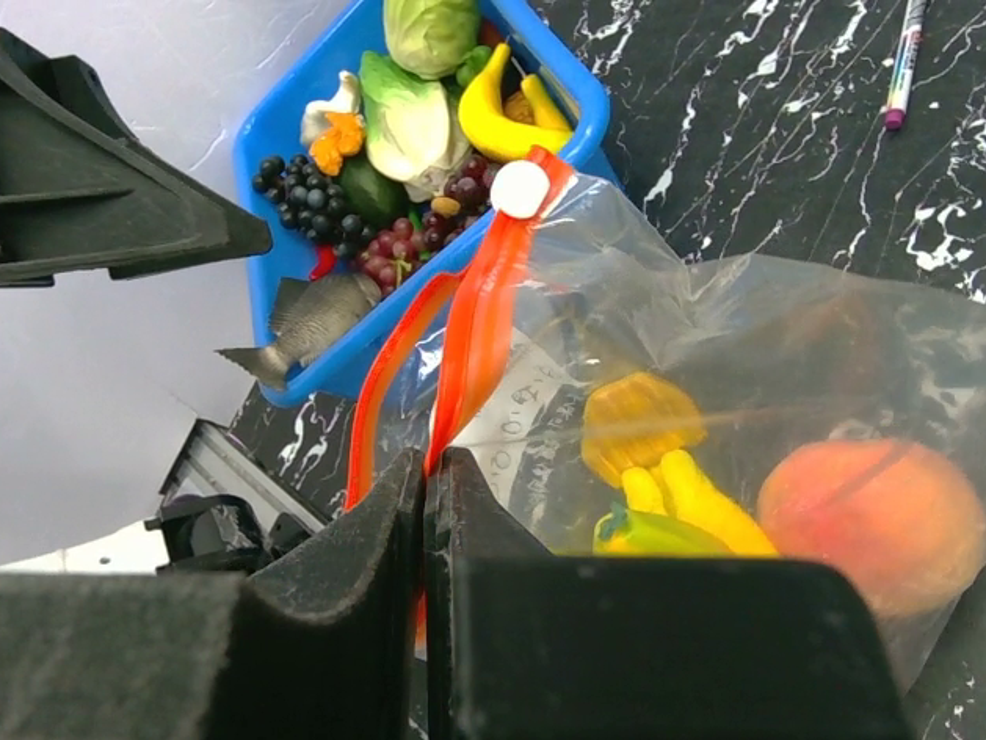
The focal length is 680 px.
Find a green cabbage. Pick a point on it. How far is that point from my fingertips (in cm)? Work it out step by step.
Where the fingertips would meet: at (428, 461), depth ~ 14.9 cm
Green cabbage: at (425, 32), depth ~ 56.1 cm
Ahead = object depth - fingertip depth = 56.1 - 14.9 = 41.2 cm
Right of the fingertips ~ -2.6 cm
Down from the fingertips ~ -30.8 cm
Total distance = sqrt(ahead**2 + right**2 + down**2) = sqrt(41.2**2 + (-2.6)**2 + (-30.8)**2) = 51.5 cm
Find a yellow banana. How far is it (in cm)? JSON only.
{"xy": [500, 137], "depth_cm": 51.1}
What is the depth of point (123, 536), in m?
0.445
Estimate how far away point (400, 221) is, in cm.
59.9
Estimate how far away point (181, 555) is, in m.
0.443
